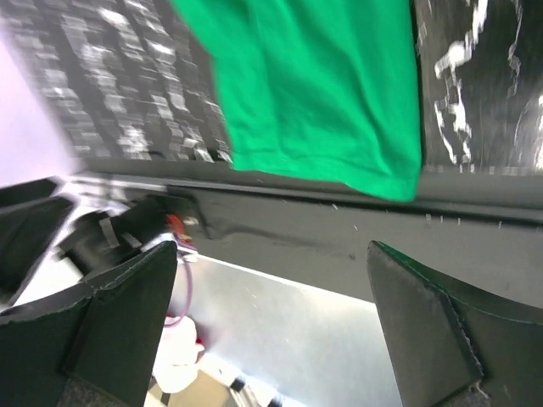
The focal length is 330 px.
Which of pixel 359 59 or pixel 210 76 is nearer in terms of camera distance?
pixel 359 59

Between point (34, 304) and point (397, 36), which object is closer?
point (34, 304)

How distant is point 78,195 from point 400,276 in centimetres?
78.2

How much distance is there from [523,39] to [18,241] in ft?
1.128

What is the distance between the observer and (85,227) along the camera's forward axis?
424mm

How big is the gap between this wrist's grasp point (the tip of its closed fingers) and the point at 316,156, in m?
0.148

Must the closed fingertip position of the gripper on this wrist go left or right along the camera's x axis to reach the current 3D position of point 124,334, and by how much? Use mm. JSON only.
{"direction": "left", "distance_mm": 43}

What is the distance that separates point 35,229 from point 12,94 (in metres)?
0.518

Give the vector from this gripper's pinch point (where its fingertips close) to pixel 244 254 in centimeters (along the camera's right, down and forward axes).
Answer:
(-4.0, 4.6, 30.7)

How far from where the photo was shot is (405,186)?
251 millimetres

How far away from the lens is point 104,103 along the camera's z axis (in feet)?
1.557

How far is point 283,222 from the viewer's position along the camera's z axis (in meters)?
0.378

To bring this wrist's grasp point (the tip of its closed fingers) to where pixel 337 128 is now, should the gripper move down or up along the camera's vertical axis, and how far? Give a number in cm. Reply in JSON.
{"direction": "up", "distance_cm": 8.1}

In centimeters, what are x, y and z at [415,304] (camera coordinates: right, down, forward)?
(4.3, 3.0, 10.1)

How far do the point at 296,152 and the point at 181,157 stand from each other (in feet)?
0.700

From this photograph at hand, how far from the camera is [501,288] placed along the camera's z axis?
0.866ft

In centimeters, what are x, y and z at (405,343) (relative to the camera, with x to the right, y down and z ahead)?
(4.3, 4.5, 10.9)

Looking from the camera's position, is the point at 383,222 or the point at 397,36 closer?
the point at 397,36

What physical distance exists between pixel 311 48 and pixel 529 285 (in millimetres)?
240

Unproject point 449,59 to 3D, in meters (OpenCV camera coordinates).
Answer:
(0.110, -0.093, 0.207)

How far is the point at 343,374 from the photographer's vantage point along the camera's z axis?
473 mm

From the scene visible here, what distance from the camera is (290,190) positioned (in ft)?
1.172

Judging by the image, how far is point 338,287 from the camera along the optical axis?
37.8cm

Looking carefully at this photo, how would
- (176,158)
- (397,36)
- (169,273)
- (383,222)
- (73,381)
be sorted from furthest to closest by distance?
1. (176,158)
2. (383,222)
3. (397,36)
4. (169,273)
5. (73,381)

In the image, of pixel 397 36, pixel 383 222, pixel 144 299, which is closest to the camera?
pixel 144 299

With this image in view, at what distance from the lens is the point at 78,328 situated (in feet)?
0.247

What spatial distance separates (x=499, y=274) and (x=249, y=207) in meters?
0.257
